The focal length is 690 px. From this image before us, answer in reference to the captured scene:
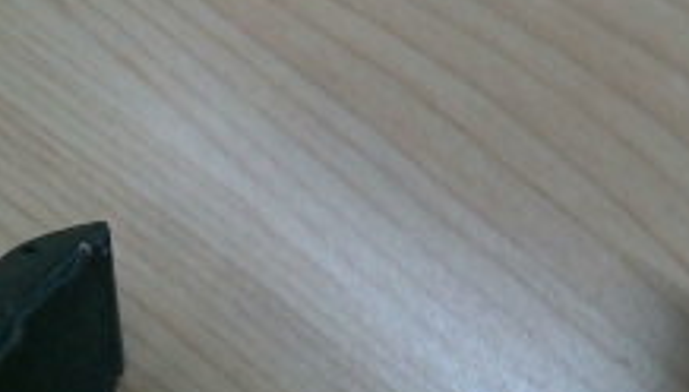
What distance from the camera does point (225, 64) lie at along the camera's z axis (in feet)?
0.43

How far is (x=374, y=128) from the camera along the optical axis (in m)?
0.12

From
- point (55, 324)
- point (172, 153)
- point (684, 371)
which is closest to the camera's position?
point (55, 324)

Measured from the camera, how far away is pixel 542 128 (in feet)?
0.40

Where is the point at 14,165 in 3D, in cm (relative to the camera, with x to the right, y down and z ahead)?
(-5.9, -0.5, 12.3)

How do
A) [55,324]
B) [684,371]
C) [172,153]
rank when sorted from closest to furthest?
1. [55,324]
2. [684,371]
3. [172,153]

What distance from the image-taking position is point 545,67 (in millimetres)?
127

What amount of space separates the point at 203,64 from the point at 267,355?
0.189ft

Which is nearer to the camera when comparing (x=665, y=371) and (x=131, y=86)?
(x=665, y=371)

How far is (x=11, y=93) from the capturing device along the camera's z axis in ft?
0.43

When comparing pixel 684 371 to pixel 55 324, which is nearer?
pixel 55 324

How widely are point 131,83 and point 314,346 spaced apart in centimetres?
6.2

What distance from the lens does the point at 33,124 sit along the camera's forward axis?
0.13 metres

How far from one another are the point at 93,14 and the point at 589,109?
0.10 m

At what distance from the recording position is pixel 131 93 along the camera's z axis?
12.9 centimetres

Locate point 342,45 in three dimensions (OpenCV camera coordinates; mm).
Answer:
(0, -29, 132)

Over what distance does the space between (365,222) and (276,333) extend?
23mm

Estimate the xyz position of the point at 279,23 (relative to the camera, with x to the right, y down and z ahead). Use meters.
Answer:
(-0.013, -0.034, 0.135)

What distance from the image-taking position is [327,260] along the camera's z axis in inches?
4.41

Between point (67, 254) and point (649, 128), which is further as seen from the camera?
point (649, 128)

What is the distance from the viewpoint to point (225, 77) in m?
0.13

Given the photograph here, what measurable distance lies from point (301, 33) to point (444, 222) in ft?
0.16

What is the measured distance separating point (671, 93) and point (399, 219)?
0.06 meters
